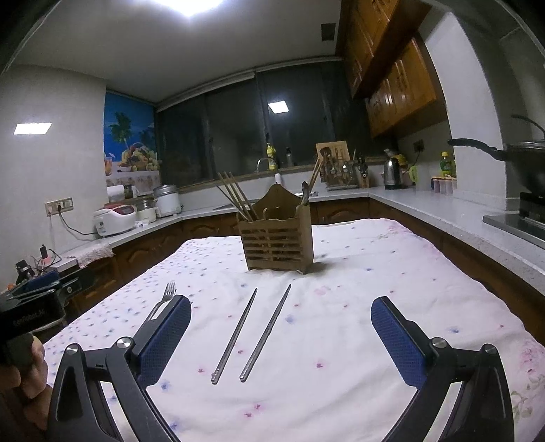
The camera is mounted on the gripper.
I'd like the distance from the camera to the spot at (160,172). Close to 238.4 cm.
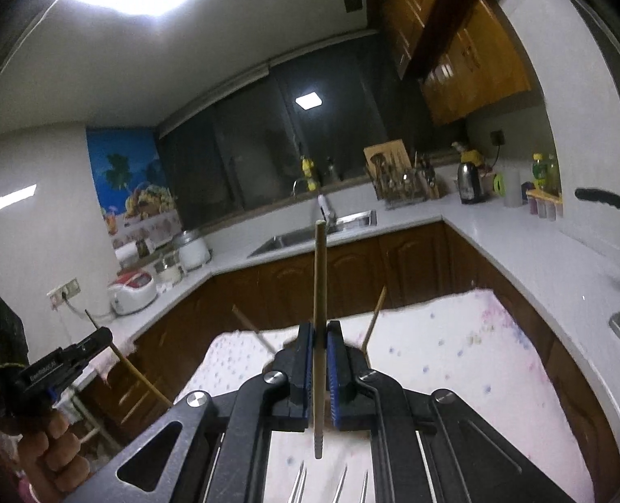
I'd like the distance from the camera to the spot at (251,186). Close to 209.0 cm.
